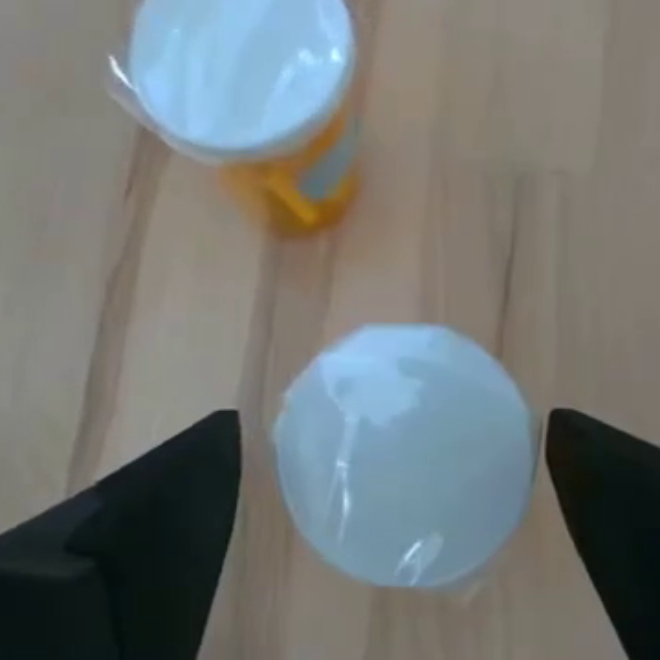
The gripper's remaining advance to be level with the white cap seen at x=239, y=63 is 1.2 inches.
The side of the gripper that the white cap seen at x=239, y=63 is on is the left.
